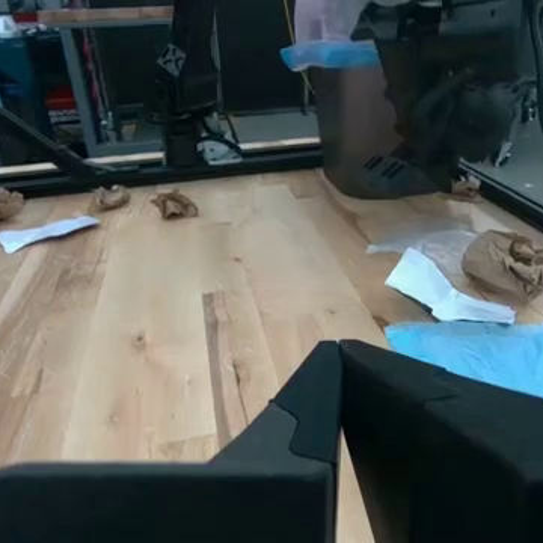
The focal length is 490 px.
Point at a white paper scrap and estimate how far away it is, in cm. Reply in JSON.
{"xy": [417, 278], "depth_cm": 41.5}
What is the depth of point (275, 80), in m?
4.359
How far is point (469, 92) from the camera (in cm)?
43.3
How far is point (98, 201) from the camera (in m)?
0.632
